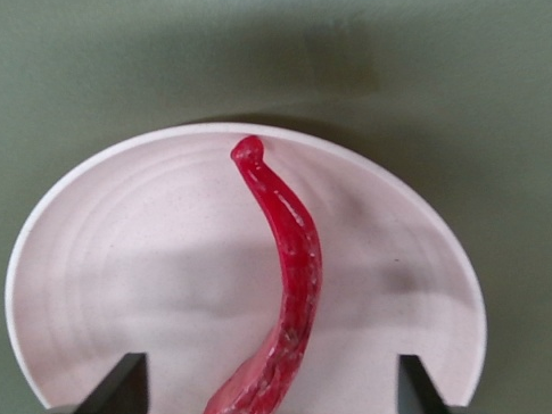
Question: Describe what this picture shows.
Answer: A curved, glossy red chili pepper lies on a pale pinkish plate on a grey-green surface, with two dark gripper fingers at the bottom edge.

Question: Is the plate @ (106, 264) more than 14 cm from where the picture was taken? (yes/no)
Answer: Yes

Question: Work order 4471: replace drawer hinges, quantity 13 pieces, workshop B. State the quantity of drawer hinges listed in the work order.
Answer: The work order lists 13 pieces.

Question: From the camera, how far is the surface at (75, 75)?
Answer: Approximately 17.2 cm

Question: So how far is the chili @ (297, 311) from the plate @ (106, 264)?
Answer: Approximately 8.7 cm

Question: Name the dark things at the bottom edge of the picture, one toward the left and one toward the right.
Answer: The gripper's fingers

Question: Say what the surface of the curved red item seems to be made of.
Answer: It seems to be made of glossy plastic or rubber, though it could be a real pepper's waxy skin.

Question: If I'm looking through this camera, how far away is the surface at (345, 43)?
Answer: Approximately 15.7 cm

